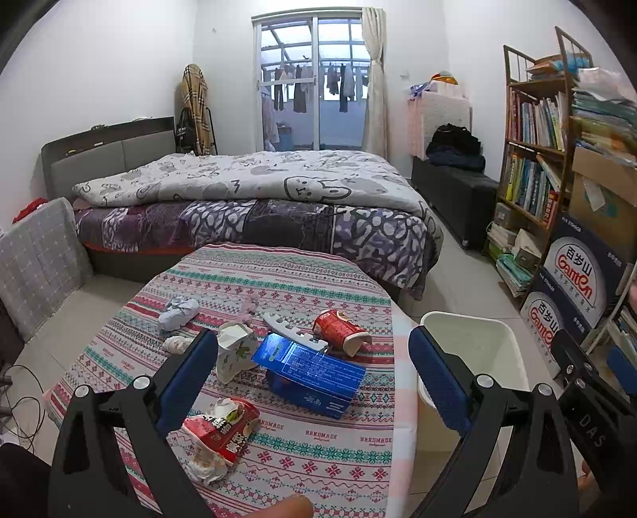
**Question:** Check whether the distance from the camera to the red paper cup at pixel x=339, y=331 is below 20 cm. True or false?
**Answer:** false

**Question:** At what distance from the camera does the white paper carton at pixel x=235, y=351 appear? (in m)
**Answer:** ~0.337 m

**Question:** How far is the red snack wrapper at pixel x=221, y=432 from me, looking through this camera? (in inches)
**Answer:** ~8.7 in

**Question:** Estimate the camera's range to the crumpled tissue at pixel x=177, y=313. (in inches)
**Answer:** ~16.1 in

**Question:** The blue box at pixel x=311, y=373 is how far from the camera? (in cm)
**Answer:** ~30.1 cm

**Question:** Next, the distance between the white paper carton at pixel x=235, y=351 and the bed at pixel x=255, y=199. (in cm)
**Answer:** ~57.3 cm

